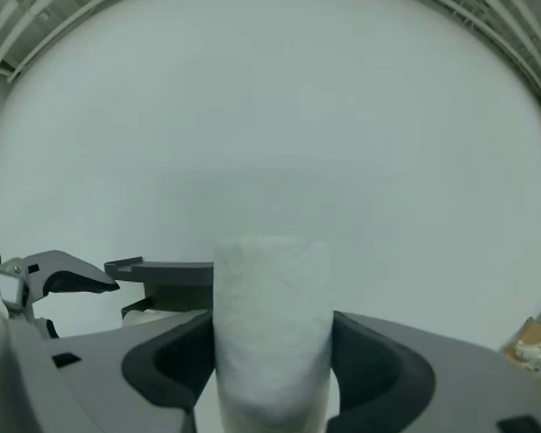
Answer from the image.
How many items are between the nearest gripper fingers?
There is one item between the nearest gripper fingers.
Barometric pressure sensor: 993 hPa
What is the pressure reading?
993 hPa
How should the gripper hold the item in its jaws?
Grip it gently but steadily around its sides, so it isn't crushed and doesn't slip.
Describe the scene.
A grey and black gripper holds a white roll in front of a large, plain pale surface. Another grey and black mechanism is visible at the left, and something tan and white shows at the right edge. Pale bars or pipes cross the upper corners.
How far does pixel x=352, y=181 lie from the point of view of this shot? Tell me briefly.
The distance between the lens and pixel x=352, y=181 is 28.3 cm.
